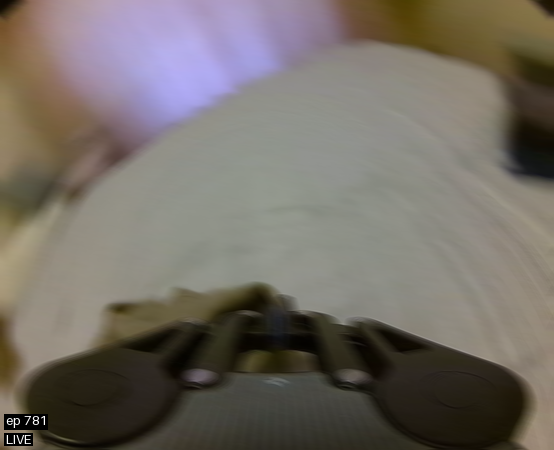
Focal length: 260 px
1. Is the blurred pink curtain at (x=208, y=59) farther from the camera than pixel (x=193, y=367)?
Yes
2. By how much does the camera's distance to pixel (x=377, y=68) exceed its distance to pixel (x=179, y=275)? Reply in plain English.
Behind pixel (x=179, y=275), at a greater camera distance, sits pixel (x=377, y=68), by 0.221 meters.
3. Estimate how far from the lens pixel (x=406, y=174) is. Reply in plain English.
From where the picture was taken, pixel (x=406, y=174) is about 0.305 meters away.
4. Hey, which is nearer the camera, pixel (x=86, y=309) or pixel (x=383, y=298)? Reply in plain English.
Looking at pixel (x=86, y=309) and pixel (x=383, y=298), the camera sits closer to pixel (x=383, y=298).
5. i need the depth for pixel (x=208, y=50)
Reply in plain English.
The camera depth at pixel (x=208, y=50) is 1.044 meters.
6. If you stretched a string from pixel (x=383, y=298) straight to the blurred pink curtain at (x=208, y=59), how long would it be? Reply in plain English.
The straight-line distance between pixel (x=383, y=298) and the blurred pink curtain at (x=208, y=59) is 1.408 meters.
